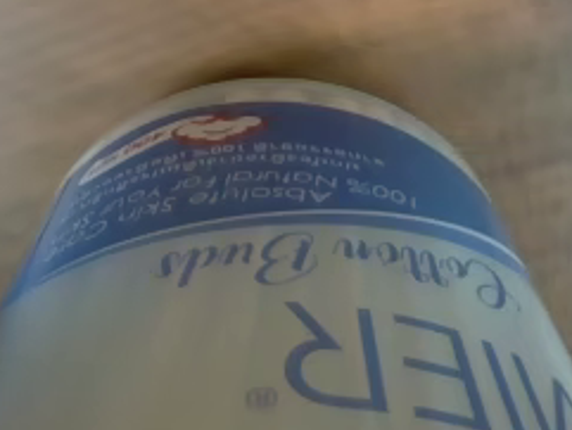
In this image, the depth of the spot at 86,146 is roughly 12 centimetres.
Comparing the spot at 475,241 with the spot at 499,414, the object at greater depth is the spot at 475,241.
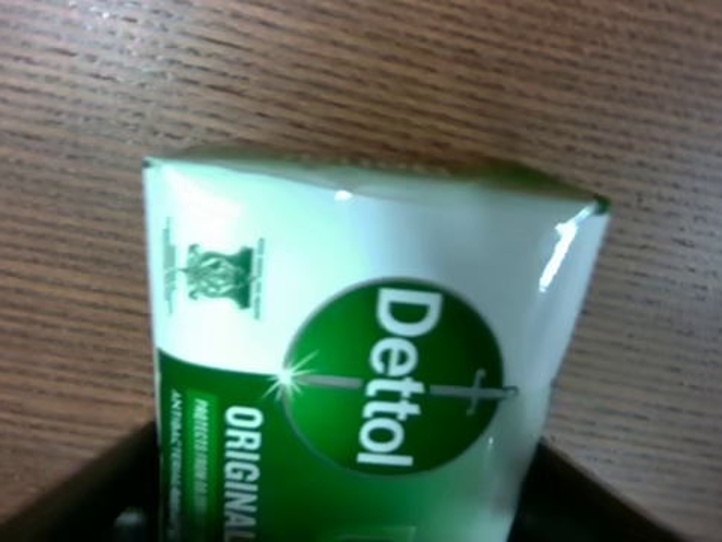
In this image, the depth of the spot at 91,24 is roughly 7 centimetres.
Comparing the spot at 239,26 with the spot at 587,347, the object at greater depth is the spot at 587,347.
